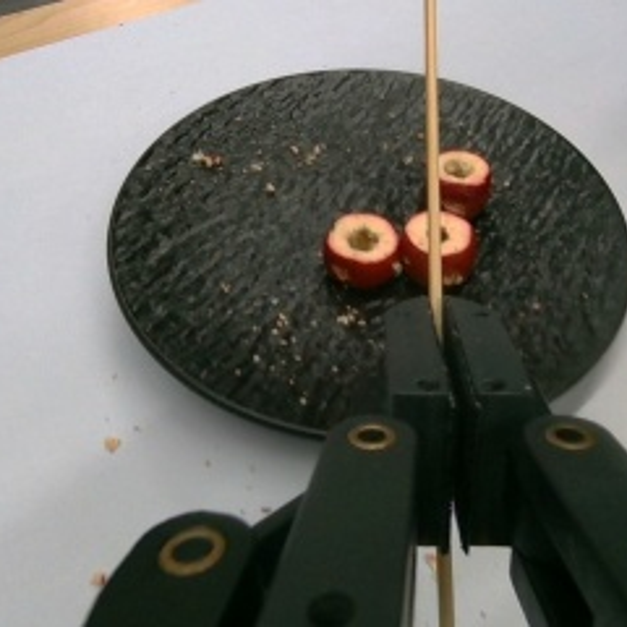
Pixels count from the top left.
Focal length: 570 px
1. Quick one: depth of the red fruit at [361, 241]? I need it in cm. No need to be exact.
About 22 centimetres from the camera.
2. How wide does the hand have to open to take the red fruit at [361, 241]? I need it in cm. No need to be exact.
3 centimetres, roughly.
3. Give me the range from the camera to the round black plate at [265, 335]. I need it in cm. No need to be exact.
Around 20 centimetres.
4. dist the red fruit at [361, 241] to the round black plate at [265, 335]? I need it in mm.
Estimated: 54 millimetres.
